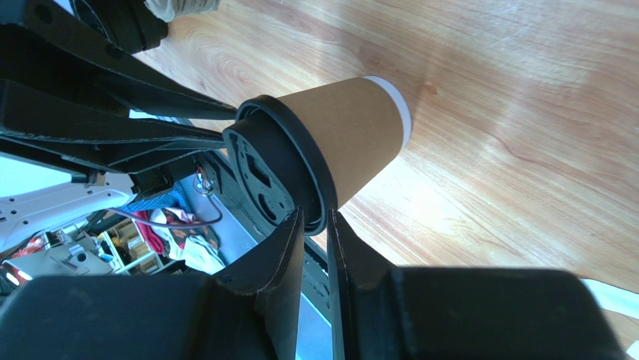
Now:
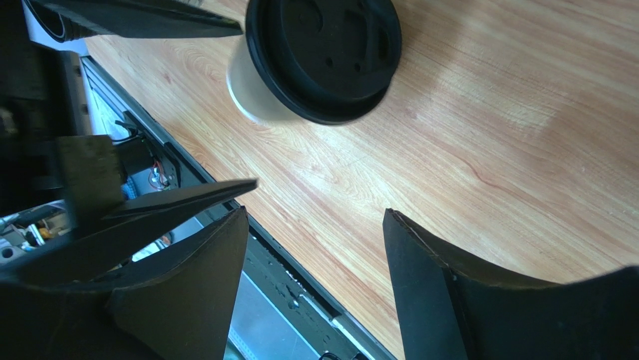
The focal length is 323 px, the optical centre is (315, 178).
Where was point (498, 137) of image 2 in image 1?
[528, 103]
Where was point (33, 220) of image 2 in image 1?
[104, 228]
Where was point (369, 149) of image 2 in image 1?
hidden
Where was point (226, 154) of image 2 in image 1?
hidden
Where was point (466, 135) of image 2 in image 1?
[492, 105]
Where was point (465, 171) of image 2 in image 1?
[494, 147]
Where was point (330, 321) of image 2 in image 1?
hidden
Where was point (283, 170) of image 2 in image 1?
hidden
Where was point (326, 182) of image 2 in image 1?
hidden
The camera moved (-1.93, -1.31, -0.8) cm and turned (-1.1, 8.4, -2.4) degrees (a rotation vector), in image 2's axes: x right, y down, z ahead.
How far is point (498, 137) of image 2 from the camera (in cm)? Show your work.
In image 1: (528, 103)
Lens distortion: small
Corrected for the turn = (528, 103) rotated by (1.1, -8.4, 2.4) degrees = (469, 110)
Shift in x = 469 - 498 = -29 px
Pixels from centre = 469 - 315 = 154 px
Depth = (focal length · move right - pixels from centre · move ahead) / shift = (323 · (-1.93) - 154 · (-0.8)) / (-29) = (-623.39 - (-123.2)) / (-29) = -500.19 / (-29) = 17.2 cm
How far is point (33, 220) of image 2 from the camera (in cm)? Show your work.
In image 1: (104, 228)
Lens distortion: small
Corrected for the turn = (104, 228) rotated by (1.1, -8.4, 2.4) degrees = (27, 216)
Shift in x = 27 - 33 = -6 px, too small to triangulate
Estimated depth ≈ 96.1 cm
